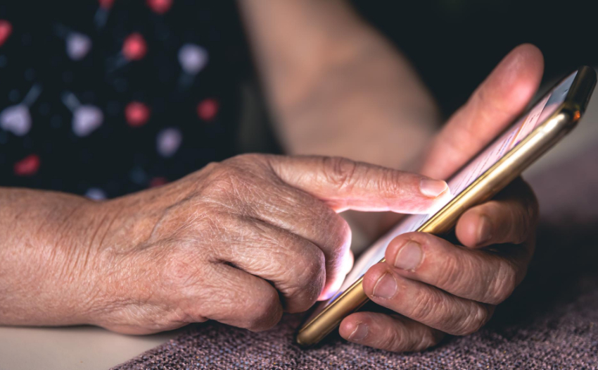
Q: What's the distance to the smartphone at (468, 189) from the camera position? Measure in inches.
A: 8.6 inches
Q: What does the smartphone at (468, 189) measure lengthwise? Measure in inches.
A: 5.6 inches
